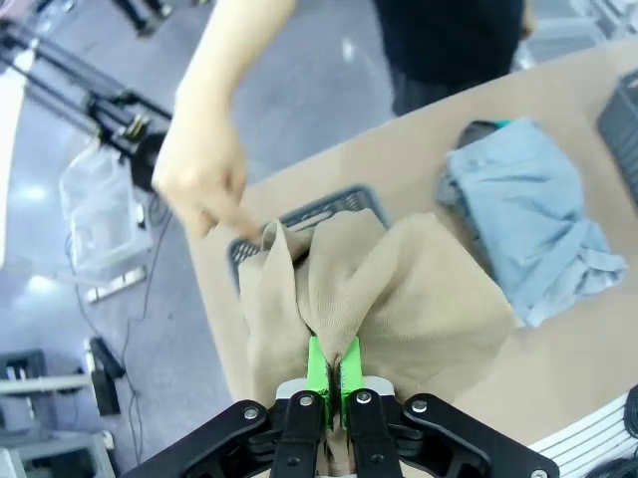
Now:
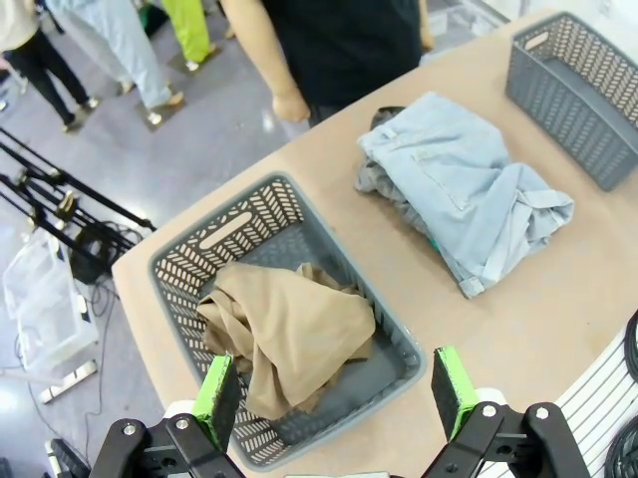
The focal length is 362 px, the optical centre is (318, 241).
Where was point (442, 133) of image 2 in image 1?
[528, 172]
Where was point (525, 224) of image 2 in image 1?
[578, 279]
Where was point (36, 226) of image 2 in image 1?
[102, 143]
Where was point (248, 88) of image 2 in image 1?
[333, 16]
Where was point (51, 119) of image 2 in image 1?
[121, 23]
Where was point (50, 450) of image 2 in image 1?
[88, 347]
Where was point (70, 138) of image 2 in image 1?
[141, 43]
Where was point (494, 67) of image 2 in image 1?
[594, 91]
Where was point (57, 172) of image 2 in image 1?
[127, 94]
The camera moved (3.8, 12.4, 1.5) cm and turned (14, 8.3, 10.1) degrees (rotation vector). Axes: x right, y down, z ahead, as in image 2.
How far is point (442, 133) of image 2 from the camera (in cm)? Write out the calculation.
Match in image 1: (528, 172)
Lens distortion: too large to triangulate
Depth: about 46.8 cm
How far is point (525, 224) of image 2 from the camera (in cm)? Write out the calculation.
Match in image 1: (578, 279)
Lens distortion: too large to triangulate
Depth: about 43.1 cm
